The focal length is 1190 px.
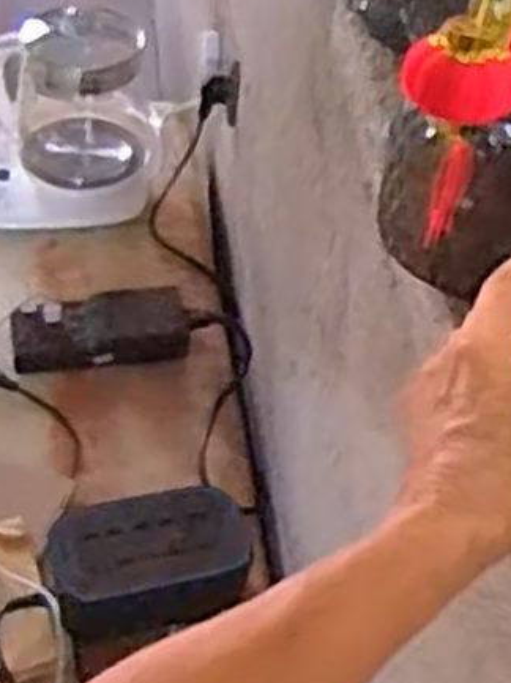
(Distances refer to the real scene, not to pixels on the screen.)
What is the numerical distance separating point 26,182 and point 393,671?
2.558 ft

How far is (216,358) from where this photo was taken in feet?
3.78

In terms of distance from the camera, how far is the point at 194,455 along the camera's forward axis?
3.496ft

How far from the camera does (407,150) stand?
523 millimetres

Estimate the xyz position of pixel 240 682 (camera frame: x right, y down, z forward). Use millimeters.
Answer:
(-4, 95, 342)

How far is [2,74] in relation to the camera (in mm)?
1246

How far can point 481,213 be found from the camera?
1.706 feet

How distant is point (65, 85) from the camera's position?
3.932ft

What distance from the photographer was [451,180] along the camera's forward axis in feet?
1.56

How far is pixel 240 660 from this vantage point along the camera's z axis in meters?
0.35

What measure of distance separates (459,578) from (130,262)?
0.89 meters

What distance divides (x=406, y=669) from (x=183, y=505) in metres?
0.34

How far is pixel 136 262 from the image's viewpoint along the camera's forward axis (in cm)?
124.9

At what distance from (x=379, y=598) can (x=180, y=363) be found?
0.77m

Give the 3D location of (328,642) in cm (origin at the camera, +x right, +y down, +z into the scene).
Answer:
(2.2, 8.8, 35.9)

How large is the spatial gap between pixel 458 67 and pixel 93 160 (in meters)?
0.89

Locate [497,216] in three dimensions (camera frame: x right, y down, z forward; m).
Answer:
(0.106, -0.055, 0.521)

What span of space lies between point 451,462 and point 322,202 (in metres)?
0.42
